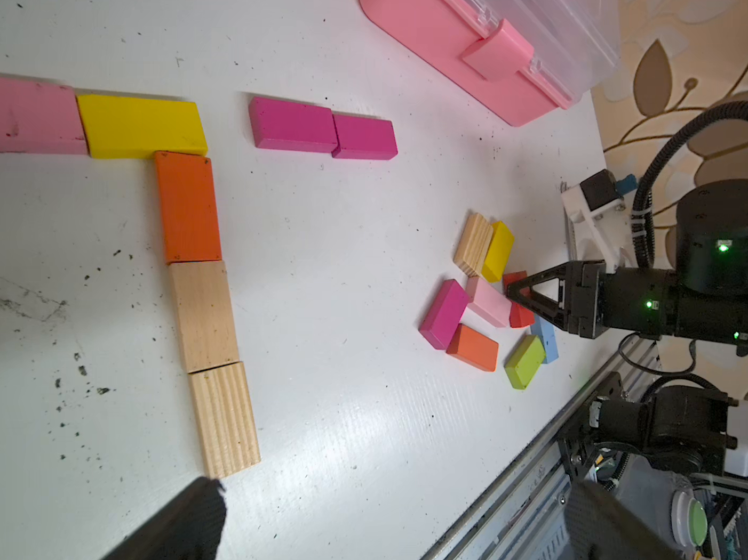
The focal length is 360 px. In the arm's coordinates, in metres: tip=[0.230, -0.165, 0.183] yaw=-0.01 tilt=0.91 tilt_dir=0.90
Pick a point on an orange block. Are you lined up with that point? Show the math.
Orange block: at (191, 234)
Going straight down, the gripper lands at: (236, 429)
Offset right in the image ~ -0.035 m
Offset up in the image ~ 0.106 m
Image right, in the arm's axes = (cos(yaw), sin(yaw)) = (cos(-0.01), sin(-0.01)) = (1.000, -0.010)
Image up, in the arm's axes = (-sin(yaw), cos(yaw)) = (0.010, 1.000)
Move = offset right * image right + offset up * image up = -0.035 * (1.000, -0.010) + 0.106 * (0.010, 1.000) = (-0.034, 0.106) m
Target = tip + move = (0.230, -0.165) + (-0.034, 0.106) = (0.196, -0.059) m
Distance to move = sqrt((-0.034)**2 + 0.106**2) = 0.111 m
Lined up (within 0.02 m)? 0.111 >= 0.02, so no
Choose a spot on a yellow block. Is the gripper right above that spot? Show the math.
Yellow block: at (134, 128)
Going straight down, the gripper lands at: (236, 429)
Offset right in the image ~ -0.069 m
Offset up in the image ~ 0.156 m
Image right, in the arm's axes = (cos(yaw), sin(yaw)) = (cos(-0.01), sin(-0.01)) = (1.000, -0.010)
Image up, in the arm's axes = (-sin(yaw), cos(yaw)) = (0.010, 1.000)
Move = offset right * image right + offset up * image up = -0.069 * (1.000, -0.010) + 0.156 * (0.010, 1.000) = (-0.067, 0.157) m
Target = tip + move = (0.230, -0.165) + (-0.067, 0.157) = (0.163, -0.008) m
Distance to move = sqrt((-0.067)**2 + 0.157**2) = 0.171 m
Lined up (within 0.02 m)? 0.171 >= 0.02, so no
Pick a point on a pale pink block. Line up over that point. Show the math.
Pale pink block: at (41, 114)
Going straight down, the gripper lands at: (236, 429)
Offset right in the image ~ -0.104 m
Offset up in the image ~ 0.147 m
Image right, in the arm's axes = (cos(yaw), sin(yaw)) = (cos(-0.01), sin(-0.01)) = (1.000, -0.010)
Image up, in the arm's axes = (-sin(yaw), cos(yaw)) = (0.010, 1.000)
Move = offset right * image right + offset up * image up = -0.104 * (1.000, -0.010) + 0.147 * (0.010, 1.000) = (-0.103, 0.148) m
Target = tip + move = (0.230, -0.165) + (-0.103, 0.148) = (0.127, -0.017) m
Distance to move = sqrt((-0.103)**2 + 0.148**2) = 0.180 m
Lined up before the move (within 0.02 m)? 0.180 >= 0.02, so no
